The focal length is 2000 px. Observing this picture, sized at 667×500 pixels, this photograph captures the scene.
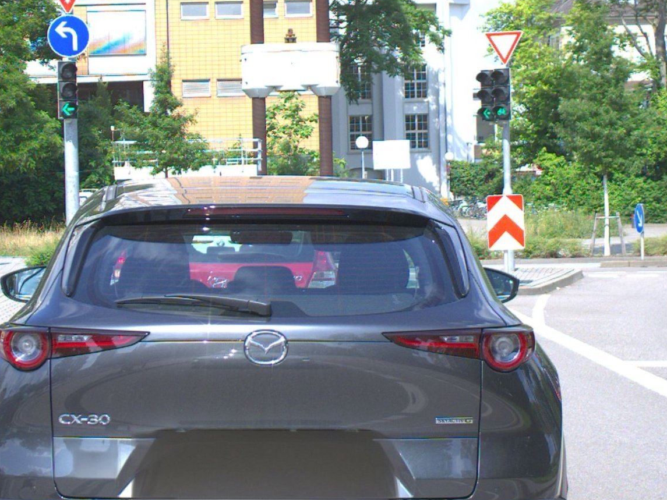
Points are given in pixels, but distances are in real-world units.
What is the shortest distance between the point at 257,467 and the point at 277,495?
134 mm

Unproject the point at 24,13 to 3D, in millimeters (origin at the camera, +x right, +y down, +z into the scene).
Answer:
(-10538, -8017, 67663)

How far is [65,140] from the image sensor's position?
67.8 metres

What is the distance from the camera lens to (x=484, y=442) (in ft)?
17.9

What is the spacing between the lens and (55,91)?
77183mm

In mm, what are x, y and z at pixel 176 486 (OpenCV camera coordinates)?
(-408, 610, 5189)

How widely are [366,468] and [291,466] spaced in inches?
8.1

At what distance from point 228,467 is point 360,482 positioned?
365 mm

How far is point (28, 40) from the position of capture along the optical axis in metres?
67.3

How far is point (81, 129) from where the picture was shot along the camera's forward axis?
74.0m

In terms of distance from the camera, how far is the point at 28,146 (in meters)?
67.3

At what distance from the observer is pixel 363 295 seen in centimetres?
616

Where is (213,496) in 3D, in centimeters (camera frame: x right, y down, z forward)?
(-33, 67, 547)

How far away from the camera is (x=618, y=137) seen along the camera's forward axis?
2104 inches

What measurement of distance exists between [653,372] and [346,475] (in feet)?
37.2

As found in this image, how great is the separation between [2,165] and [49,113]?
110 inches

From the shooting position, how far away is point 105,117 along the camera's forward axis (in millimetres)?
74534

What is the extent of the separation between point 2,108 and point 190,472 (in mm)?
61995
